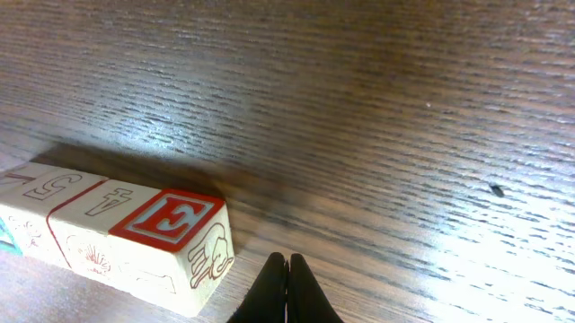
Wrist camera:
width of the pale block at [171, 240] in centimeters?
4.5
